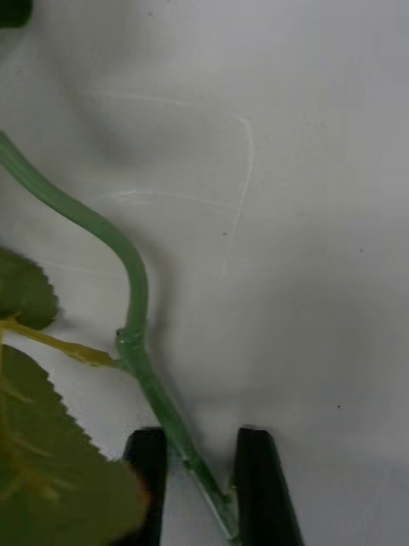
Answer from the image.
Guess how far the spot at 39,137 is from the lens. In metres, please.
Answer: 0.085m
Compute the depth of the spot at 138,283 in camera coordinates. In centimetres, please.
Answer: 9.2cm
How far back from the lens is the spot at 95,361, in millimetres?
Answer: 95mm
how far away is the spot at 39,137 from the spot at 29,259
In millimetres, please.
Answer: 32mm
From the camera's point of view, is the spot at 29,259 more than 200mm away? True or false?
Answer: false
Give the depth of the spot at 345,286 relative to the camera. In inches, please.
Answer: 3.7in
